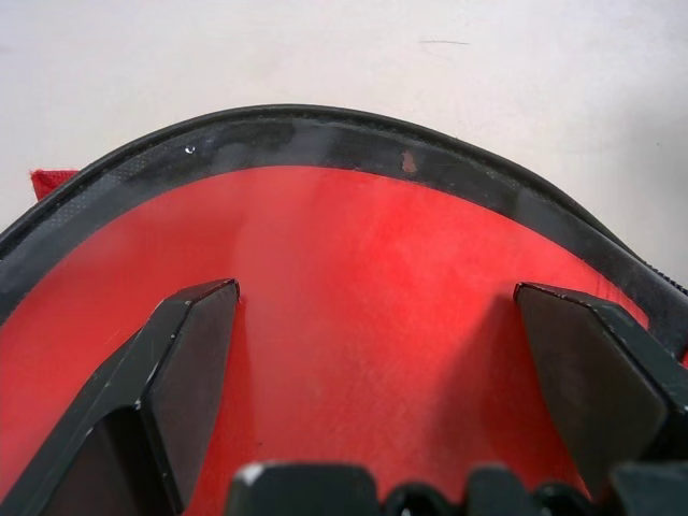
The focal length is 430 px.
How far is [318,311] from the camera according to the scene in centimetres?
10.3

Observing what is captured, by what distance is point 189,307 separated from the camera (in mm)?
77

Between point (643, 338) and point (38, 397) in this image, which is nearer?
point (643, 338)

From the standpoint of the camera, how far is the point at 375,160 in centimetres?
12.2

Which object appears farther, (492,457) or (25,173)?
(25,173)

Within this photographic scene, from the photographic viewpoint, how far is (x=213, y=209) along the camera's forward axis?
0.11m

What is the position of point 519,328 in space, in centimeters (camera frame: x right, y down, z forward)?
(4.2, 1.6, 10.1)

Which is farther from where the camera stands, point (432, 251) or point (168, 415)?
point (432, 251)

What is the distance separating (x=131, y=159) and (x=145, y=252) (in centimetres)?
2.8

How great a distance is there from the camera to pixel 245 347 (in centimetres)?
9.8

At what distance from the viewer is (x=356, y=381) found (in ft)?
0.31

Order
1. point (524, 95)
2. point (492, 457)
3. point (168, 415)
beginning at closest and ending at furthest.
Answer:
point (168, 415) < point (492, 457) < point (524, 95)

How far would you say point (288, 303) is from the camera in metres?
0.10

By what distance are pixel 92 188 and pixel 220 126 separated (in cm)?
3.9

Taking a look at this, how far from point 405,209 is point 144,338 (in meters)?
0.07

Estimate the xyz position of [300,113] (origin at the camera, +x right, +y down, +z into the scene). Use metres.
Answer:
(-0.013, -0.044, 0.127)

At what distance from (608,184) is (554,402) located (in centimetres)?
9.5

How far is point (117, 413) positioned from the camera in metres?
0.06

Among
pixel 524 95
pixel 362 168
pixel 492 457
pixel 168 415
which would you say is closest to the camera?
pixel 168 415

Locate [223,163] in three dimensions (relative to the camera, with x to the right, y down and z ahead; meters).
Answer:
(-0.034, -0.027, 0.120)

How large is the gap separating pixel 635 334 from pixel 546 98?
4.97 inches

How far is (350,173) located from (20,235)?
85mm

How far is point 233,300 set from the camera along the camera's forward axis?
102 mm
